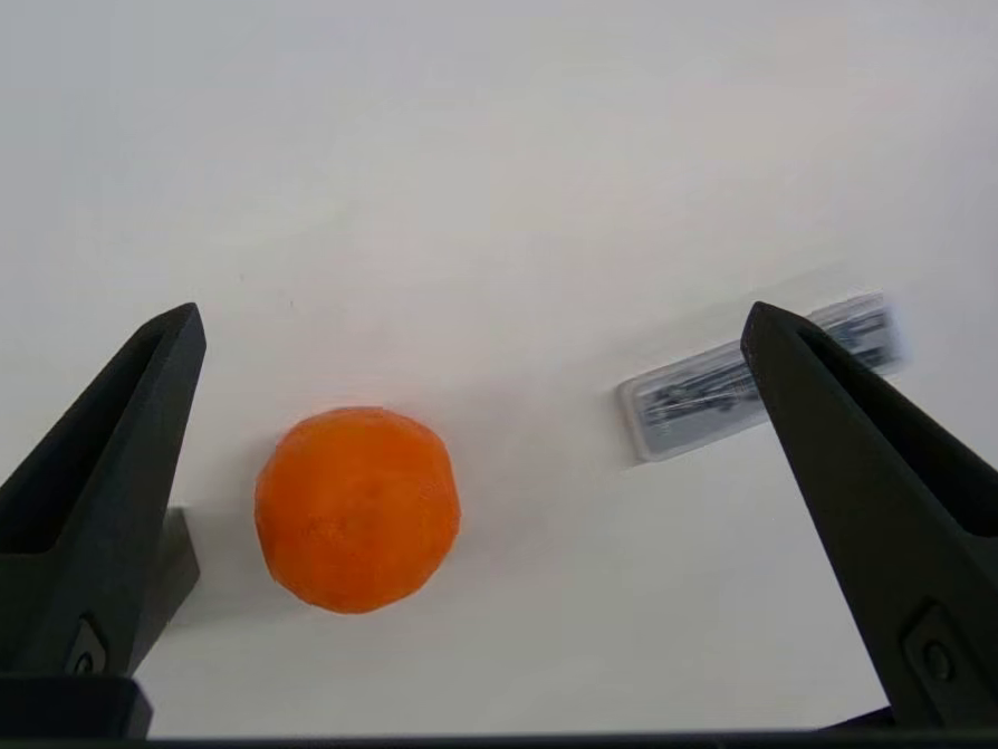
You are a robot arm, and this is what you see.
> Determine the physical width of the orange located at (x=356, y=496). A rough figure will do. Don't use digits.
sixty-nine millimetres
